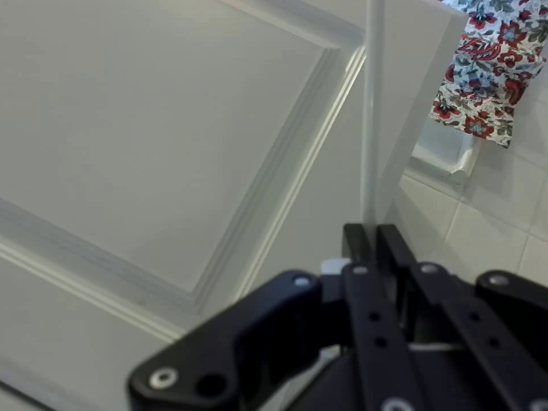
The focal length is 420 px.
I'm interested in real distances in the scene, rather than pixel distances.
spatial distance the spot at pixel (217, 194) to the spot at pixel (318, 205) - 6.8 cm
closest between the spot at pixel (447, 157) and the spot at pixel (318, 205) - the spot at pixel (318, 205)
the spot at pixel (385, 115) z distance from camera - 29.9 cm
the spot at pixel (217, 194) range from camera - 28.1 cm
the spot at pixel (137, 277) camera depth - 26.4 cm
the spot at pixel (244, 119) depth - 29.7 cm
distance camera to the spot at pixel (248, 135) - 29.3 cm
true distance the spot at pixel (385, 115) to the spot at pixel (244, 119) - 10.1 cm
